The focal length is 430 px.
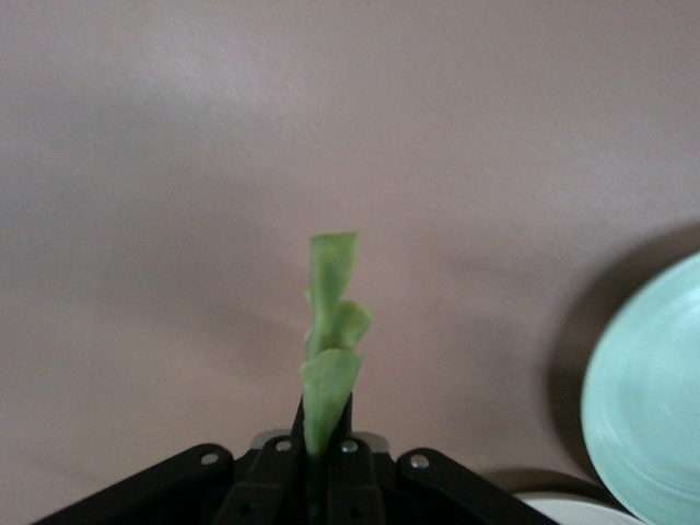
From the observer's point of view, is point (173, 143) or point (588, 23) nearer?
point (588, 23)

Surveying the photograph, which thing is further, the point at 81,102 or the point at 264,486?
the point at 81,102

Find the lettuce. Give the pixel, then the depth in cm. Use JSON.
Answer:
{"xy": [330, 340], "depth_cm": 13.9}

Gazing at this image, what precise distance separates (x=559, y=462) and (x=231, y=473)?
0.829 feet

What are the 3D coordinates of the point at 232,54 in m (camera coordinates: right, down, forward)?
(-0.072, -0.127, 0.251)

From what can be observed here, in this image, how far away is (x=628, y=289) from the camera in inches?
9.96

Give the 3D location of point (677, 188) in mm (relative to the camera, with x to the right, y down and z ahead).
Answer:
(184, -44, 238)

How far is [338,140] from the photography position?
0.838 ft

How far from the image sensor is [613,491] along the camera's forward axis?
0.26 metres

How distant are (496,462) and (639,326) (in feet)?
0.42

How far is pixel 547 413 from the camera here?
277 millimetres

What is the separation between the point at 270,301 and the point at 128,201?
11.5 centimetres

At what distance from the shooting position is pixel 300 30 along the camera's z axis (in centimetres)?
24.4

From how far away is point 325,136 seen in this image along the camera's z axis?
10.07 inches

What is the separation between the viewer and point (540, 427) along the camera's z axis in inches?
10.98

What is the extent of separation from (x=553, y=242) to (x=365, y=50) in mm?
158

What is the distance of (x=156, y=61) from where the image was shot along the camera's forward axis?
257 mm

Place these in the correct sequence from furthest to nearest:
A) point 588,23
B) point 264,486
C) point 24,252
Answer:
point 24,252, point 588,23, point 264,486
